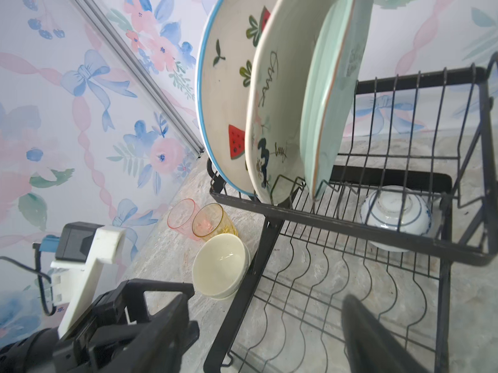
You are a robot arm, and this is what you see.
**Which way and how far, horizontally and vertically, to line the fingers up with the white watermelon-print plate at [228, 106] (mm)? Return JSON. Use signs: + is right and down.**
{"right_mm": -30, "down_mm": -63}

**Left or right: where is the cream bowls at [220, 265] relative to the jaws? Return JSON.**
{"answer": "left"}

**aligned with the cream plate at [279, 112] within 30 mm? Return JSON.**
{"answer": false}

**You're trying to reach the yellow tumbler. Move left or right? Return JSON.**
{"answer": "left"}

**By how much, and which way, is the raised basket tier off to the side of the gripper (mm)? Return JSON. Use signs: + is right.**
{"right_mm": 65}

**i need the depth for the cream plate at [279, 112]
Report lengths in mm. Return JSON.**
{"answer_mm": 198}

